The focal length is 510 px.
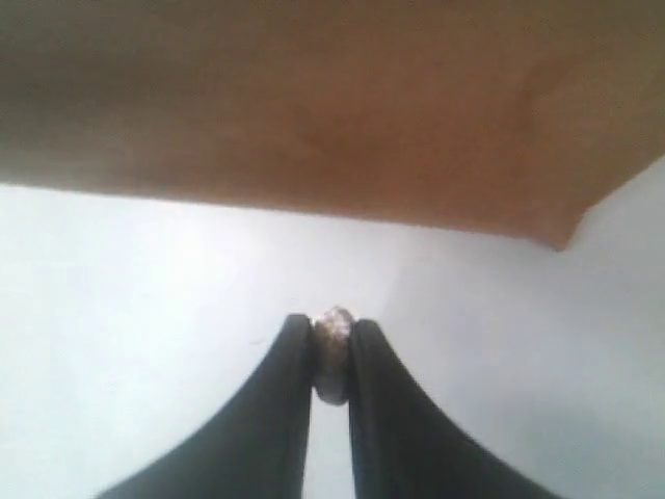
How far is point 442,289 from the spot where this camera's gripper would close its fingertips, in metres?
0.04

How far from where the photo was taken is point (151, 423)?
158 mm

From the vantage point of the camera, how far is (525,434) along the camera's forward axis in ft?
0.42

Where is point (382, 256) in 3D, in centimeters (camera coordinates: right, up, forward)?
(1.5, -0.8, 14.4)

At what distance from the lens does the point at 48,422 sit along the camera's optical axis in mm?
168

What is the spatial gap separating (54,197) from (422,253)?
125mm

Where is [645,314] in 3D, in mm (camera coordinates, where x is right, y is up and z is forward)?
(76, -21, 125)

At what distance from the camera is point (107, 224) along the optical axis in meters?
0.17

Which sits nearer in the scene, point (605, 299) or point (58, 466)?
point (605, 299)

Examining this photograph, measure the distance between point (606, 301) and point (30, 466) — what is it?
0.18 m

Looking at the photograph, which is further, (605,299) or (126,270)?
(126,270)

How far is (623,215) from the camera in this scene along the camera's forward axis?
0.13 meters

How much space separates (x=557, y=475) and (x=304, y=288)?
3.12 inches

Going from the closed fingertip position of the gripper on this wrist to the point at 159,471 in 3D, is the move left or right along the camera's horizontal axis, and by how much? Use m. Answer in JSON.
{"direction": "left", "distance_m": 0.020}

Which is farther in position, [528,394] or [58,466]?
[58,466]

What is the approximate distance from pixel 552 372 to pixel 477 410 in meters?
0.02

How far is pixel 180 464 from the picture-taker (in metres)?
0.06

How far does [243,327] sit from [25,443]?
0.09 meters

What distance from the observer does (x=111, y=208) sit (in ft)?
0.55

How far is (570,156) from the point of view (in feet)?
0.44

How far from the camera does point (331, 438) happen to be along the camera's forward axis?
14.2 cm

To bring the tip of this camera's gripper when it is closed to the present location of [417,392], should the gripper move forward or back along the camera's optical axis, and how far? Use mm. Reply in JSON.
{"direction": "back", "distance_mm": 33}

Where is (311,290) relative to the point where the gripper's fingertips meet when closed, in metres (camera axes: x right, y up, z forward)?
(-0.005, 0.013, 0.028)

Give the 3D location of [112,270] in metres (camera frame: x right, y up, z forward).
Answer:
(-0.071, -0.014, 0.167)

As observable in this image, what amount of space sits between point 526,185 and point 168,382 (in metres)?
0.12
